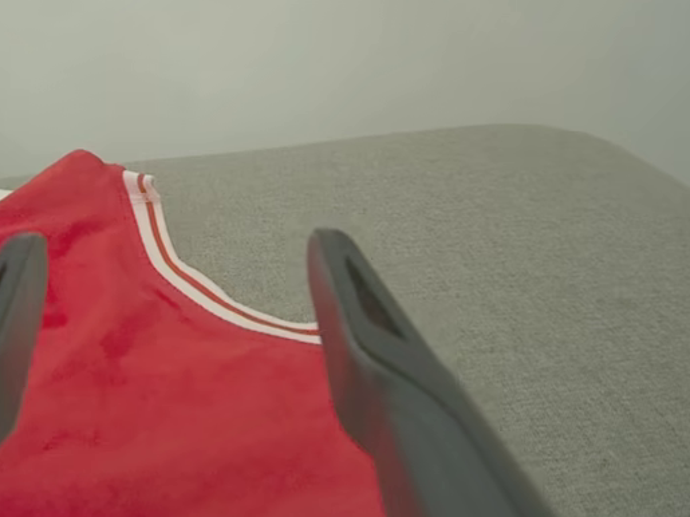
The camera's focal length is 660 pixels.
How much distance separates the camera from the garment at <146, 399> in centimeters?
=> approximately 23.2cm
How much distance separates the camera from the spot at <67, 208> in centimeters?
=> approximately 31.0cm
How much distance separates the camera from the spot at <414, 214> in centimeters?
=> approximately 37.6cm
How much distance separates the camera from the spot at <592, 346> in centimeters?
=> approximately 28.9cm
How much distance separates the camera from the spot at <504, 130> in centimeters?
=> approximately 53.2cm
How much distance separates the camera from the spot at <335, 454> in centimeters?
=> approximately 22.2cm
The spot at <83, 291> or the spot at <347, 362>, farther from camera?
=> the spot at <83, 291>
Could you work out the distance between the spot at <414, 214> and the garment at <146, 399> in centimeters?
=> approximately 19.5cm
